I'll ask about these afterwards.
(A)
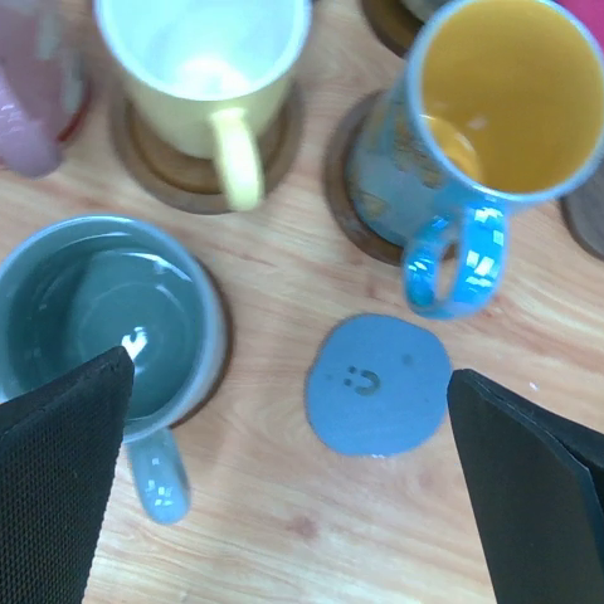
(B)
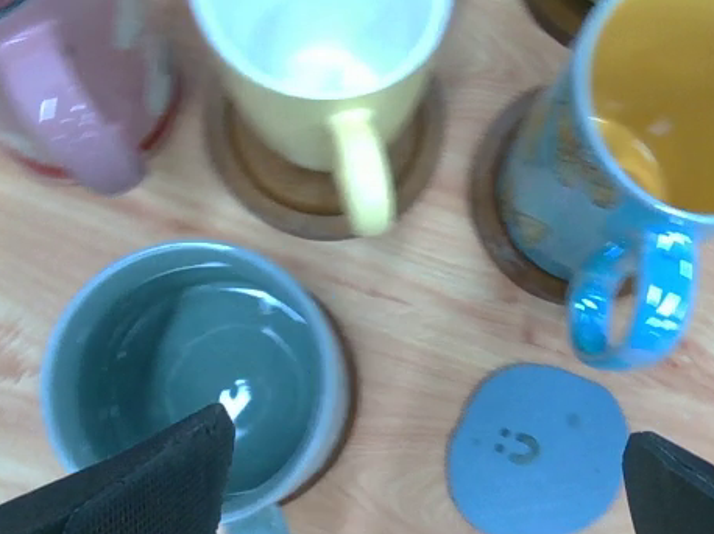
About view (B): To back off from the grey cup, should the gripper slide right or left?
Right.
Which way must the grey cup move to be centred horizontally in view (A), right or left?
Right.
